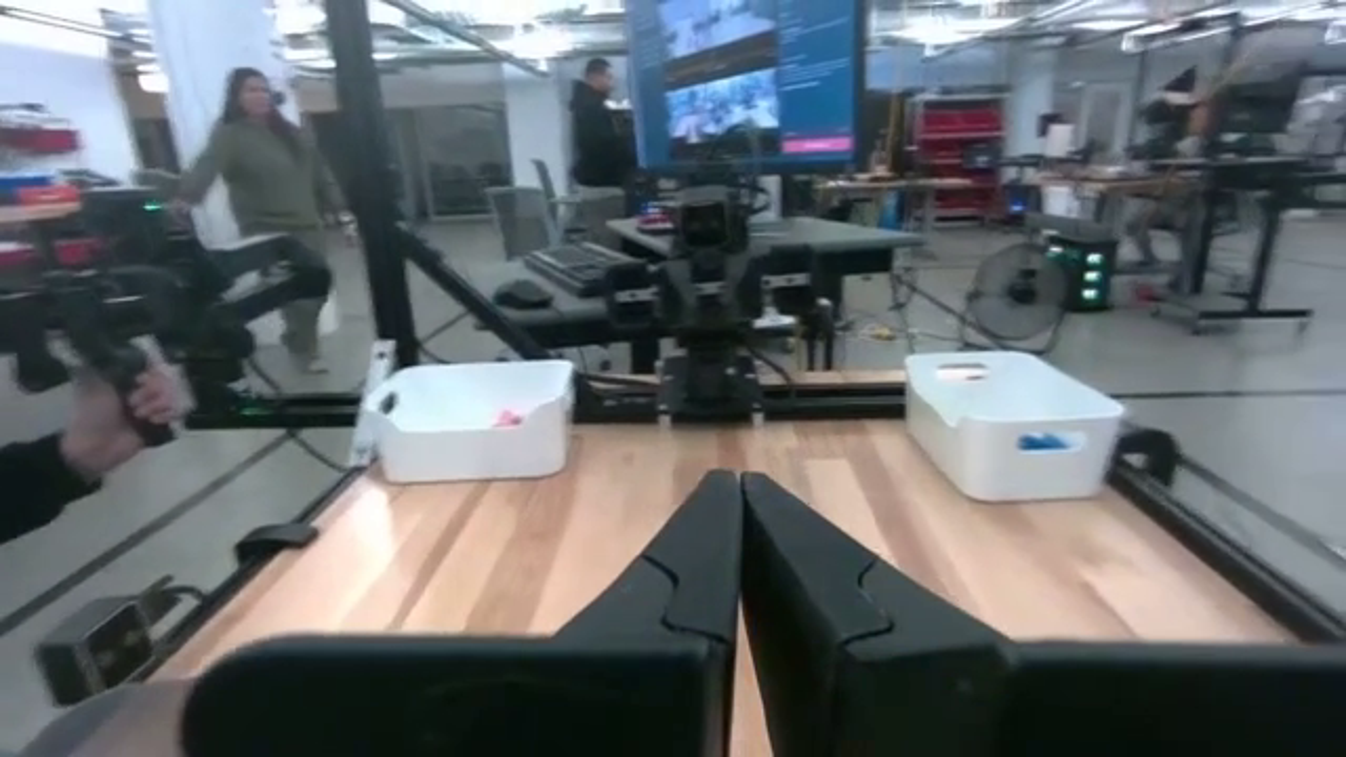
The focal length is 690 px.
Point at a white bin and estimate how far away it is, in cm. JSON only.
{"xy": [442, 402], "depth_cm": 75.0}
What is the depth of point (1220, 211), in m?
4.090
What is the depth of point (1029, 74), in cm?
464.6
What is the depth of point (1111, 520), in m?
0.567
